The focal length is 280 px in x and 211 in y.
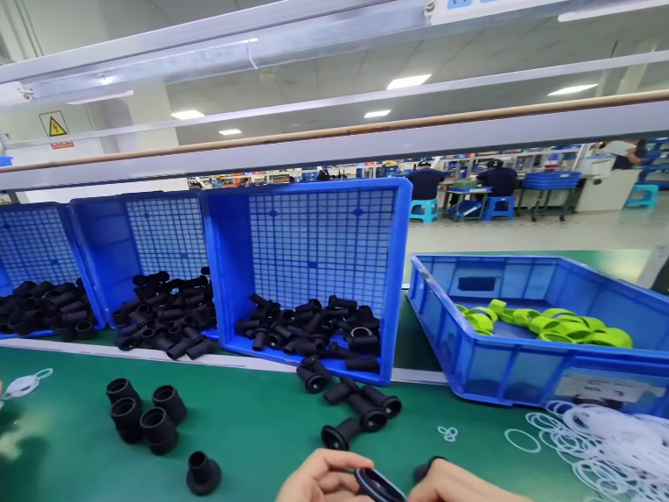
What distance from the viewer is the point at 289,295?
2.312 ft

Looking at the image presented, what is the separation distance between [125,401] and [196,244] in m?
0.491

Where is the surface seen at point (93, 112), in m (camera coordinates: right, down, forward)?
(-1.532, -1.213, 1.426)

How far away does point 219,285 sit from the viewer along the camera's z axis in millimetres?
545

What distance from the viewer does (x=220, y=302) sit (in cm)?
56.0

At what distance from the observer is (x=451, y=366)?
60.7cm

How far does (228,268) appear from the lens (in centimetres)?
56.7

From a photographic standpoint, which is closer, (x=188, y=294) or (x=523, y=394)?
(x=523, y=394)

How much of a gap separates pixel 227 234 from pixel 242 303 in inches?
9.59

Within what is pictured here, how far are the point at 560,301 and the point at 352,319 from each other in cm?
61.9

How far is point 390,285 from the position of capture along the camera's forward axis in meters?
0.489

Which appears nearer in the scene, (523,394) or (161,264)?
(523,394)

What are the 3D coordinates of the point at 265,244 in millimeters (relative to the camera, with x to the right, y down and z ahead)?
(-168, -20, 664)

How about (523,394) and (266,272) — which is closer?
(523,394)

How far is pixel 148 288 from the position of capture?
69.0 centimetres

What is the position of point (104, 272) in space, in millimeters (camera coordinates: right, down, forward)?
(-609, 77, 605)

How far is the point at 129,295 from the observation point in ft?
2.236

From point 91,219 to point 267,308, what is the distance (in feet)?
1.756

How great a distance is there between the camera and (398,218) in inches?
17.64

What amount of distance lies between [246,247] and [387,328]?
0.366 m

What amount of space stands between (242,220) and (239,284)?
20.1cm
